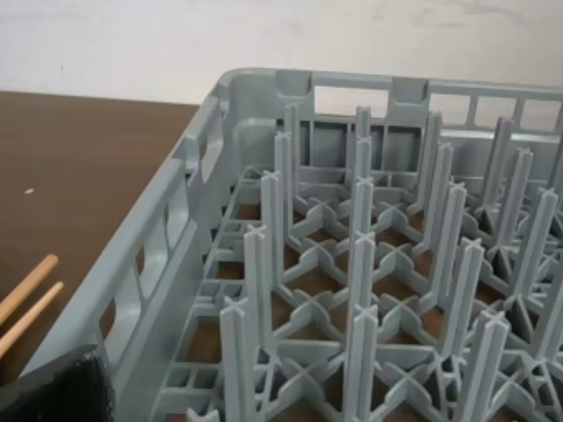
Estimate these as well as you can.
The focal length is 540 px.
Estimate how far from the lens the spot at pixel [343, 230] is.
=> Estimated at 15 inches.
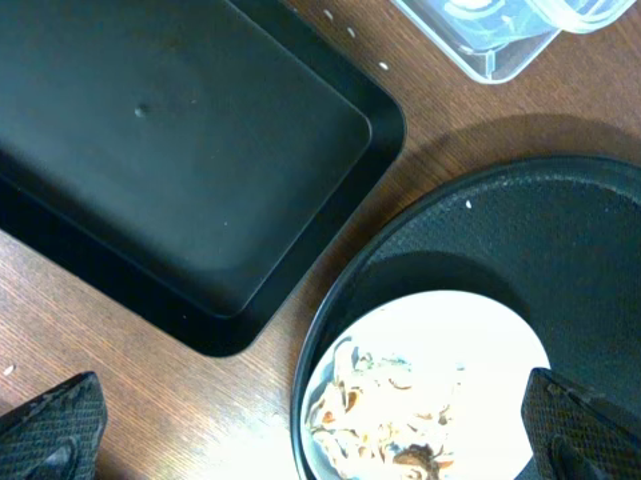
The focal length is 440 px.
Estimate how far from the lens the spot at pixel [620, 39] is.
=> Estimated at 12 inches.
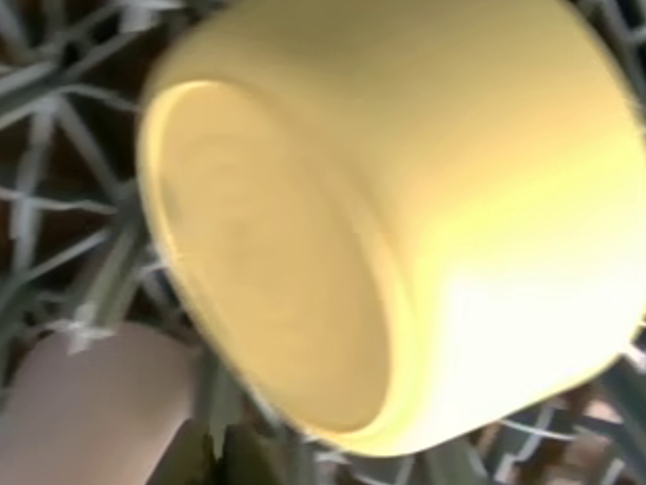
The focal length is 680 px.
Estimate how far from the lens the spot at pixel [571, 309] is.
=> Estimated at 6 inches.
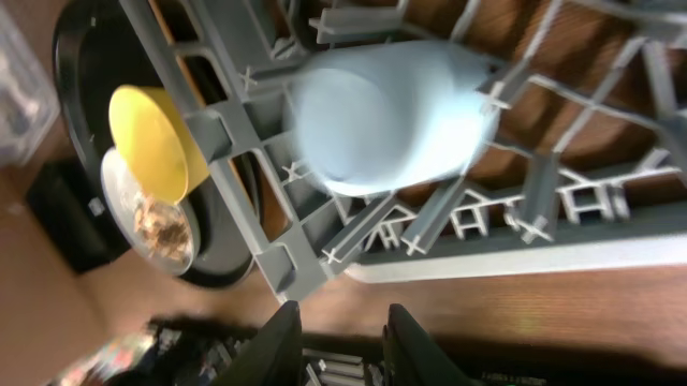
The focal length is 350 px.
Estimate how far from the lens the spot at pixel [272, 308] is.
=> Estimated at 17 inches.
